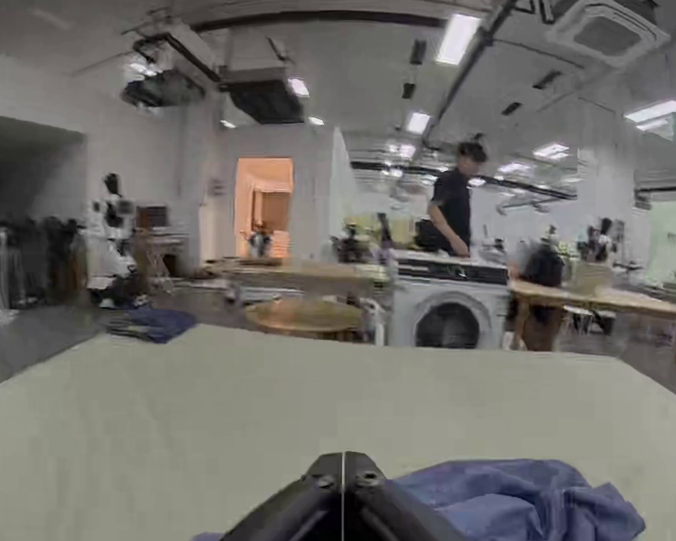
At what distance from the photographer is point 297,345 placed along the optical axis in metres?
1.045

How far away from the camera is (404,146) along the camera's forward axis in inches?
351.12

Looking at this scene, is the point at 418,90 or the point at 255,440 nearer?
the point at 255,440

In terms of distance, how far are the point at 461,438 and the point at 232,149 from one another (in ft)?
22.242

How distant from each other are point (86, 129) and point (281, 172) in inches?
154.11

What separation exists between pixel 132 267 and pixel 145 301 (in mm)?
429

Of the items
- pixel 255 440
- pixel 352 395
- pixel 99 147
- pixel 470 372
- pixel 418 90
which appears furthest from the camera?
pixel 418 90

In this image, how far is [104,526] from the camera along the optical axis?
9.94 inches

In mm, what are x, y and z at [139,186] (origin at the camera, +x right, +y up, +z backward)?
(-3372, 1520, -4892)

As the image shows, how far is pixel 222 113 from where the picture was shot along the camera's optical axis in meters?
5.980

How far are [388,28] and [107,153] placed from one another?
558.0 cm

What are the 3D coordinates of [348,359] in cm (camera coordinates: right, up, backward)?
(3.3, -26.5, -95.4)

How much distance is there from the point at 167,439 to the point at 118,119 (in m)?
5.634

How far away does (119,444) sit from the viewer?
0.420m

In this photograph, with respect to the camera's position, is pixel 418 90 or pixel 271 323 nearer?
pixel 271 323

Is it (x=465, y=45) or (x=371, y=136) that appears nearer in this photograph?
(x=465, y=45)

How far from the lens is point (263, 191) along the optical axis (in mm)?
6841

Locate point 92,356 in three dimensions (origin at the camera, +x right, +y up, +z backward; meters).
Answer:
(-0.691, -0.220, -0.730)

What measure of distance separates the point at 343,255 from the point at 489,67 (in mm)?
6690

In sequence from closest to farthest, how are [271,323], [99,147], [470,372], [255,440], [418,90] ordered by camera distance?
[255,440]
[470,372]
[271,323]
[99,147]
[418,90]

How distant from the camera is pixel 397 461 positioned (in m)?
0.478

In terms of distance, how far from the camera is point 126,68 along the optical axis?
4420 mm

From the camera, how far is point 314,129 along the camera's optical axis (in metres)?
6.192
